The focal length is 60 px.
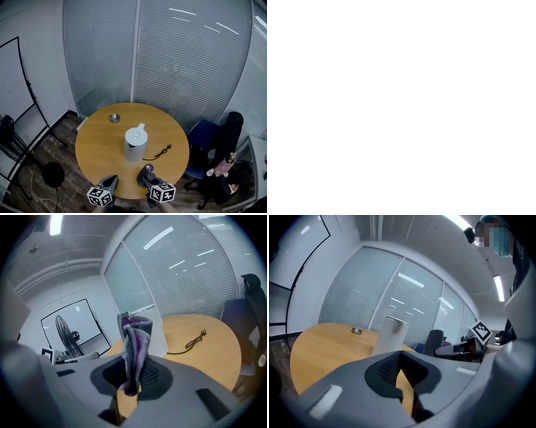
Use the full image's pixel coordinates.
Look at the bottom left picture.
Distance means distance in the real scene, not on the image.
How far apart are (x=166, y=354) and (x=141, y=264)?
116.6 cm

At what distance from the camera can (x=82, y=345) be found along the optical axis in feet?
4.145

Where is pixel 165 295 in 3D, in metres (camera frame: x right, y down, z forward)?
(0.430, -0.347, 0.781)

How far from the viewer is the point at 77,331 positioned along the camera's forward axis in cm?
108.7

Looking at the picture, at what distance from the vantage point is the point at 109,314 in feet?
5.722

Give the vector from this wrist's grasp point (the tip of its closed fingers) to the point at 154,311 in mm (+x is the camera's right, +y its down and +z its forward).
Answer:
(93, -96, 149)

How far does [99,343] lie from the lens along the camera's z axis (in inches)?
59.57

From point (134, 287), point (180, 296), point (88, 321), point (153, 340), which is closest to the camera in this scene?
point (153, 340)

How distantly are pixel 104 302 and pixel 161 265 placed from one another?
1.649 m

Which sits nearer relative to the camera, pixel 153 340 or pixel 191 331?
pixel 153 340

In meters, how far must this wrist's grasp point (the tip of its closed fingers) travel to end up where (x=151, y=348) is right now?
0.195

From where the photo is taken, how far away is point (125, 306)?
150.1cm

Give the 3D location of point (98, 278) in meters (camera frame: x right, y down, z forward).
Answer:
(-1.143, -1.400, 1.674)

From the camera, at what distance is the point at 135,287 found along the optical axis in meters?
1.062

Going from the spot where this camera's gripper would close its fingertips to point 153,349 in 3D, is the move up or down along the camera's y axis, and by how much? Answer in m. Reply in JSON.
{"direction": "down", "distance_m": 0.075}

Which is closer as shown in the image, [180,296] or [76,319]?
[180,296]

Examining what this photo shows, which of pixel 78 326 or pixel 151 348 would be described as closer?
pixel 151 348

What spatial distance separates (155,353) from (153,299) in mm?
831

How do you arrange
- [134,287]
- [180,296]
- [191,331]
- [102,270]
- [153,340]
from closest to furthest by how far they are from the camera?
[153,340], [191,331], [180,296], [134,287], [102,270]

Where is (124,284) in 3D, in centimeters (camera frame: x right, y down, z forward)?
(-21.0, -77.9, 121.0)

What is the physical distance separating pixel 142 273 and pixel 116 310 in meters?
1.215

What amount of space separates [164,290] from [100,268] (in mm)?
2114

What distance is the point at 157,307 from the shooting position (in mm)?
932

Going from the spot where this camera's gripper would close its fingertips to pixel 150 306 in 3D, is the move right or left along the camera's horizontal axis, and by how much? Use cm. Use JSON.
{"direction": "right", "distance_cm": 7.8}

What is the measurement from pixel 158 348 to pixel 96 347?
172.7cm

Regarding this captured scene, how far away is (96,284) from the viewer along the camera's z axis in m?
1.629

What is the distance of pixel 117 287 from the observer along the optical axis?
1411 millimetres
